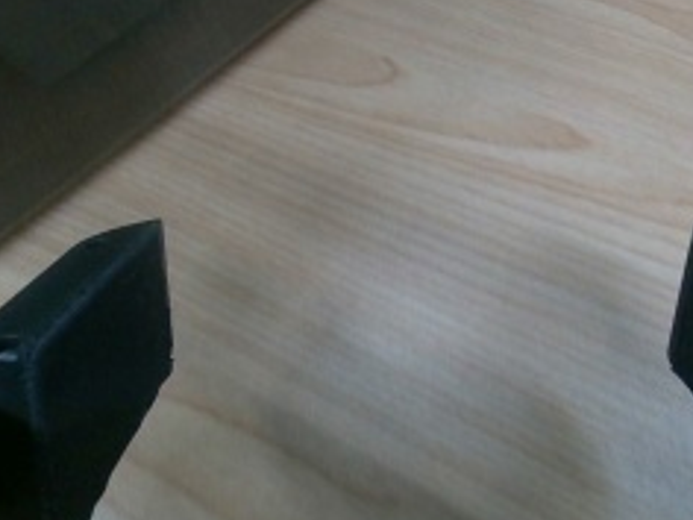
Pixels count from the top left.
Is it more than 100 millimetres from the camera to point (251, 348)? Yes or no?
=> Yes.
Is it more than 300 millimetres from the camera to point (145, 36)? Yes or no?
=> No.
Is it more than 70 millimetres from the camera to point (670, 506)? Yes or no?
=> Yes.
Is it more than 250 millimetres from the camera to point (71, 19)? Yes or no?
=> No.
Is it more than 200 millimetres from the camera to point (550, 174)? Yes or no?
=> No.
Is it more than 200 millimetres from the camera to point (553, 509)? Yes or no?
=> No.
